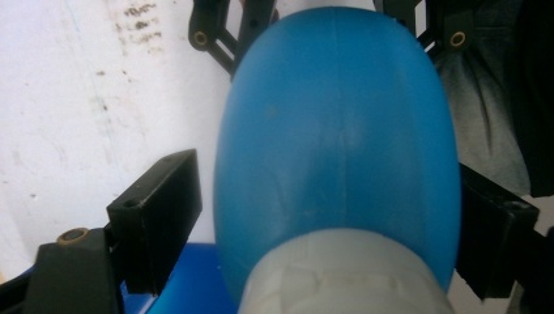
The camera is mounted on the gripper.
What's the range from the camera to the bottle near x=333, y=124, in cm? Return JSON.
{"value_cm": 6.2}
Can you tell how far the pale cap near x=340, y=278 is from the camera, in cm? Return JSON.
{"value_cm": 4.9}
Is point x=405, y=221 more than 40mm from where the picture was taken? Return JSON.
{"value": true}
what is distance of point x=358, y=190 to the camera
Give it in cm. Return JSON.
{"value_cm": 6.2}
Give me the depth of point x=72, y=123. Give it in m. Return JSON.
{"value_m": 0.279}
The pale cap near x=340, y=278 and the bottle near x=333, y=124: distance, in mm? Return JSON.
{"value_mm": 31}
